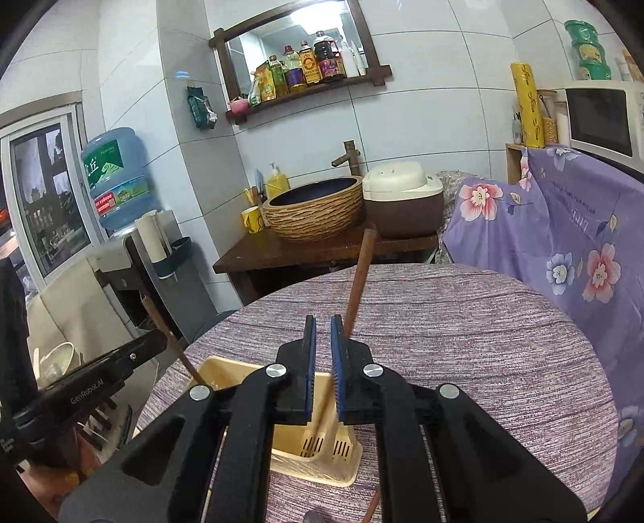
[INFO] the spot at (207, 185) camera distance: 89.3 cm
[INFO] camera-to-spot at (232, 289) distance: 101.2 cm
[INFO] front-most of the spot at (304, 88), the spot at (516, 321): the spot at (516, 321)
[INFO] the spot at (297, 129) distance from the spot at (272, 186): 28.9 cm
[INFO] the spot at (292, 167) camera range: 111.0 cm
[INFO] the spot at (272, 186) camera distance: 109.1 cm
[INFO] camera-to-spot at (297, 129) distance: 101.4 cm
